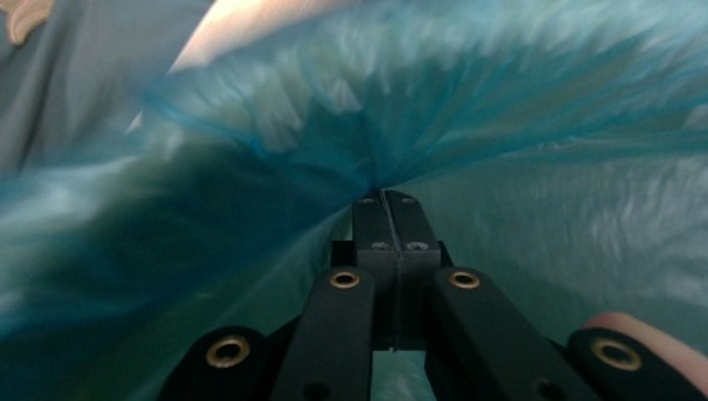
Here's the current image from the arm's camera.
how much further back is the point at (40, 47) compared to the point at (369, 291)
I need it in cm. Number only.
21.1
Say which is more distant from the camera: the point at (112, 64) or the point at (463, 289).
point at (112, 64)
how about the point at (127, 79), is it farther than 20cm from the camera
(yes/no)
Yes
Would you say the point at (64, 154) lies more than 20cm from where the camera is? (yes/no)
Yes
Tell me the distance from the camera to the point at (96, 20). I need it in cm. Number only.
29.3
